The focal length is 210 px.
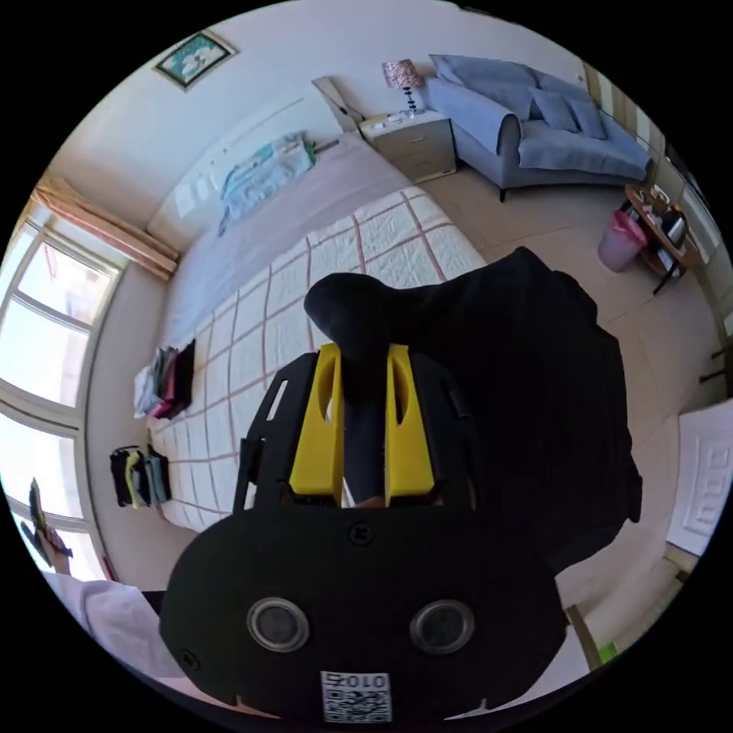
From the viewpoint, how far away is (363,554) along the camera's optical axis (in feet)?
0.13

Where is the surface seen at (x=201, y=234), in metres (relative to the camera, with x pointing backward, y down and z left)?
(-1.405, -1.316, 1.584)

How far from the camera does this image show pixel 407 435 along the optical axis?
73 mm

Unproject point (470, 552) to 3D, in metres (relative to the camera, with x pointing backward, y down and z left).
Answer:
(-0.039, 0.045, -0.026)

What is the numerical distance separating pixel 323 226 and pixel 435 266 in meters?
0.50

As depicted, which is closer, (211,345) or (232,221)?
(211,345)

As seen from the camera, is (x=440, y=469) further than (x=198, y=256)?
No

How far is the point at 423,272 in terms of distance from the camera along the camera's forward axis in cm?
41.1

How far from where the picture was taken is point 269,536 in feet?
0.14

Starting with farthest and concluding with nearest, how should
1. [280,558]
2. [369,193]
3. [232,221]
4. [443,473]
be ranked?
[232,221], [369,193], [443,473], [280,558]

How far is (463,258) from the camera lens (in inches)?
15.86

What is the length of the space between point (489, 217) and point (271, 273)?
1.31 metres

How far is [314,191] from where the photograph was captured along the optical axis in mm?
748

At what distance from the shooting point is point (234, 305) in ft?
2.42

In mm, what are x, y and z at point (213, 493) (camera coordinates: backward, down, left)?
(-759, 564, 726)

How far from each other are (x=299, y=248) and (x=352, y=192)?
0.31 m

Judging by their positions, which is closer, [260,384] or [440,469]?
[440,469]

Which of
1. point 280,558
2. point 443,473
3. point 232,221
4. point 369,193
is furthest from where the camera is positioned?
point 232,221

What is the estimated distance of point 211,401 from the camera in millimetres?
733

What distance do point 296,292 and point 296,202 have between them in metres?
0.53

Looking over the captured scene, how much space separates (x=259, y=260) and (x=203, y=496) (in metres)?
1.14

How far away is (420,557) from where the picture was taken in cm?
3.9

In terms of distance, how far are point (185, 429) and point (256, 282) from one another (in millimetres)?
767
